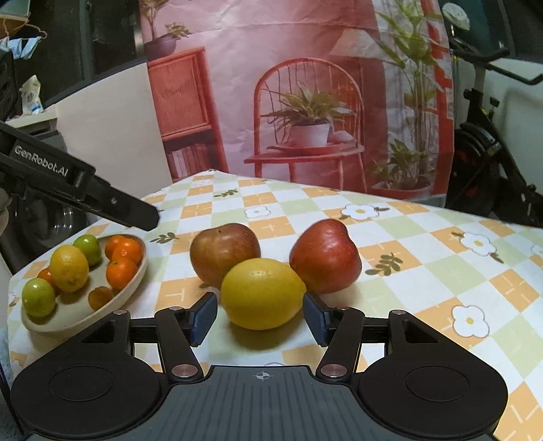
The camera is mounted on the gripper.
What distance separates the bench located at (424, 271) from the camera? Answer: 216 millimetres
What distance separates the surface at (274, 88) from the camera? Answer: 754 millimetres
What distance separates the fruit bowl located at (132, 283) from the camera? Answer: 230 millimetres
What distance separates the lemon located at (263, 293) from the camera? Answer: 170 millimetres
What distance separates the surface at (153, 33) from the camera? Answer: 601 millimetres
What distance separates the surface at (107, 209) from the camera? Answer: 138 millimetres
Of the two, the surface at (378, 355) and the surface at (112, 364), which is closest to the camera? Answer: The surface at (112, 364)
